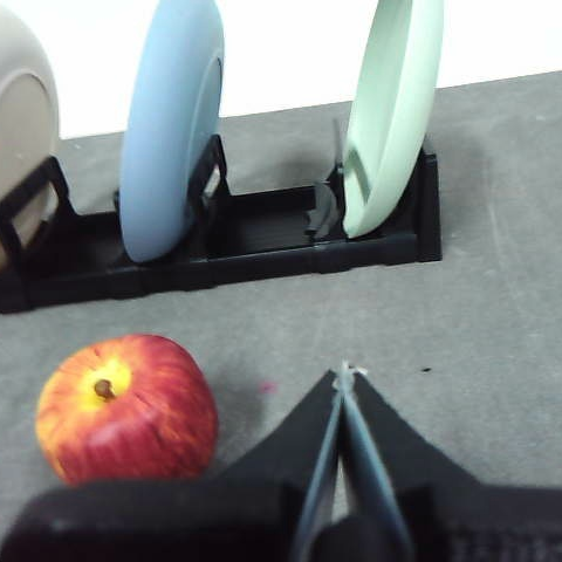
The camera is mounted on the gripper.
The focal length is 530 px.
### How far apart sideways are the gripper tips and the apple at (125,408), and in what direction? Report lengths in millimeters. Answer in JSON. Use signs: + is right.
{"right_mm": -90}

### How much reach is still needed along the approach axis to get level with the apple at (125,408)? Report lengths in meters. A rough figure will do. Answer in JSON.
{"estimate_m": 0.07}

